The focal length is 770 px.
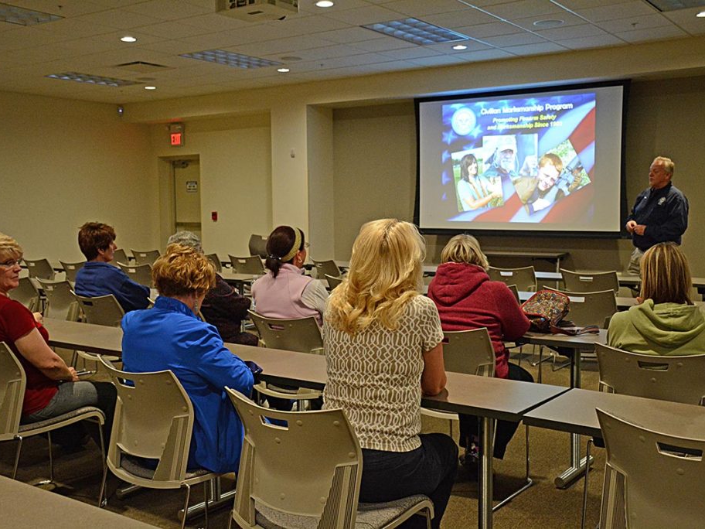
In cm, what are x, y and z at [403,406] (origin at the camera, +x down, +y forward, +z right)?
(44, 238, 16)

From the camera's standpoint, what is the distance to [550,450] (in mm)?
4251

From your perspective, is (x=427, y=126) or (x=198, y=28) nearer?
(x=198, y=28)

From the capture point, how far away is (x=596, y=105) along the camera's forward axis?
8.87 m

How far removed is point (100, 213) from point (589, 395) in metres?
11.4

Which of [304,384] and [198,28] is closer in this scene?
[304,384]

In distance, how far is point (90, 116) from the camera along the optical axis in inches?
495

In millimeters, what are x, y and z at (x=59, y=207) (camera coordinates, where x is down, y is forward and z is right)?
(-902, 12183, -4658)

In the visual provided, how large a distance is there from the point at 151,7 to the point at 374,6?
6.22 ft

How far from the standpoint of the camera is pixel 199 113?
11959 millimetres

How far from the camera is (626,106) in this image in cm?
866

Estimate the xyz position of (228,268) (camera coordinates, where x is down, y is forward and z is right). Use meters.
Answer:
(0.06, 10.68, -1.73)

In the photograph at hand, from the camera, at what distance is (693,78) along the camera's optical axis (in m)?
8.62

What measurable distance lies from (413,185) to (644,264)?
7.74 metres

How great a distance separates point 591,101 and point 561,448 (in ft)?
18.6

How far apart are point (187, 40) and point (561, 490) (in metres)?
5.99

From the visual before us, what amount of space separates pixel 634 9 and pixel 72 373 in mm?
5648

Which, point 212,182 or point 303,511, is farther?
point 212,182

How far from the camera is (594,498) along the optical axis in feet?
11.7

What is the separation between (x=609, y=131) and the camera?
347 inches

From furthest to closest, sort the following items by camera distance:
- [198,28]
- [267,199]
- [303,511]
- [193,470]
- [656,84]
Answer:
[267,199] → [656,84] → [198,28] → [193,470] → [303,511]

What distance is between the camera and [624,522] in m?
2.08

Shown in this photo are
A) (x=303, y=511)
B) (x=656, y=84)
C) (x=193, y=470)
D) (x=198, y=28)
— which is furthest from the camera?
(x=656, y=84)
